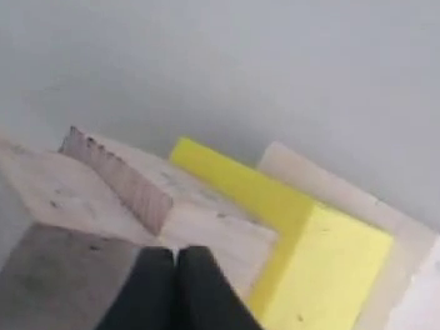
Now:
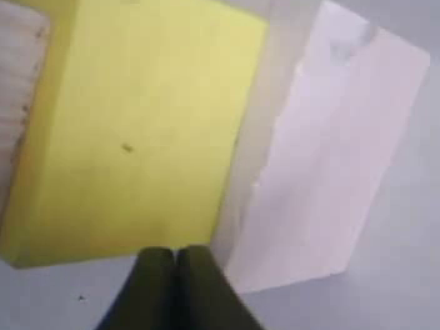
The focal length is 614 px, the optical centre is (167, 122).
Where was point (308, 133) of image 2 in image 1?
[407, 320]
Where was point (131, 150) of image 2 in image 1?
[302, 320]
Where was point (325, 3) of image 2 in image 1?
[439, 237]
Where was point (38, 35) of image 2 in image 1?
[271, 245]
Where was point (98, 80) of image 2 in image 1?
[298, 277]
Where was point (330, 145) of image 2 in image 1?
[418, 329]
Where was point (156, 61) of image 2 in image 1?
[329, 265]
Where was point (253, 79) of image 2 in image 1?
[377, 277]
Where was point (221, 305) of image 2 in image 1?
on the gripper
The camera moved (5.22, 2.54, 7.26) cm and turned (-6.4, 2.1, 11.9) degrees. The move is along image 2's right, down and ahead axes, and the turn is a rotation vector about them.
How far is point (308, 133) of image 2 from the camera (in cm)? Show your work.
In image 1: (407, 320)
Lens distortion: small
With the camera's turn undone = (407, 320) rotated by (6.4, -2.1, -11.9) degrees = (403, 196)
Disparity in x = 403 - 308 = 95 px
Pixels from centre = 403 - 167 = 236 px
Depth = (focal length * move right - pixels from centre * move ahead) / disparity = (614 * 5.22 - 236 * 7.26) / 95 = (3205.08 - 1713.36) / 95 = 1491.72 / 95 = 15.7 cm
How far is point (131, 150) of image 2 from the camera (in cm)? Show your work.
In image 1: (302, 320)
Lens distortion: small
With the camera's turn undone = (302, 320) rotated by (6.4, -2.1, -11.9) degrees = (305, 217)
Disparity in x = 305 - 131 = 174 px
Pixels from centre = 305 - 167 = 138 px
Depth = (focal length * move right - pixels from centre * move ahead) / disparity = (614 * 5.22 - 138 * 7.26) / 174 = (3205.08 - 1001.88) / 174 = 2203.2 / 174 = 12.7 cm
